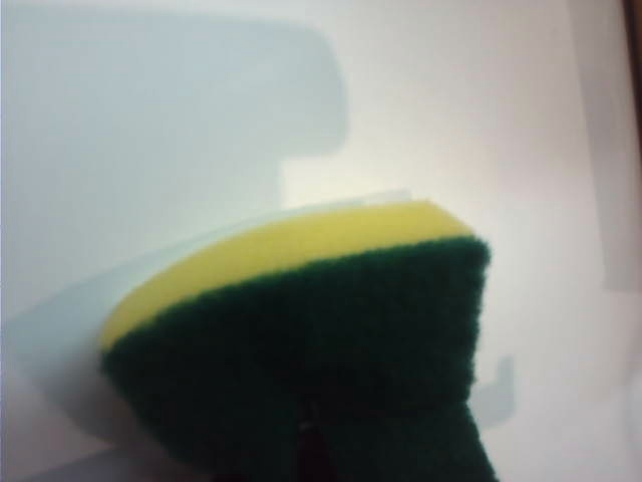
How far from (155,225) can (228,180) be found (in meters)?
0.017

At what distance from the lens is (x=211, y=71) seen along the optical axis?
0.093 m

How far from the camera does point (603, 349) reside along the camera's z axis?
0.158 metres

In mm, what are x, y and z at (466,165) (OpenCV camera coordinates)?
(38, -21, 125)

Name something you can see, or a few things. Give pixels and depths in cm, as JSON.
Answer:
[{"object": "sponge", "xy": [321, 342], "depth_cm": 7.8}]

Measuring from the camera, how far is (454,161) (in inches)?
4.84

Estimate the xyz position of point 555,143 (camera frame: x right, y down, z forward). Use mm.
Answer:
(69, -30, 140)

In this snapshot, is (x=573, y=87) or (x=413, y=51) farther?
(x=573, y=87)

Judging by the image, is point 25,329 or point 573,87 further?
point 573,87

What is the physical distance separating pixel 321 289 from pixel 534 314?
0.301 ft

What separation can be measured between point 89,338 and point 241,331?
34 mm

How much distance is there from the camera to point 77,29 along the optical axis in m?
0.082

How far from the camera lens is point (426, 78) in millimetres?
117

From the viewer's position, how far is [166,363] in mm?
73

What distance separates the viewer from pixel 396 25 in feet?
0.367

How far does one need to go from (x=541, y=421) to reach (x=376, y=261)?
0.103 meters

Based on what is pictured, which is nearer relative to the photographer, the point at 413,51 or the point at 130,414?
the point at 130,414

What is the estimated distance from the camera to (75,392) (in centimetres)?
8.6
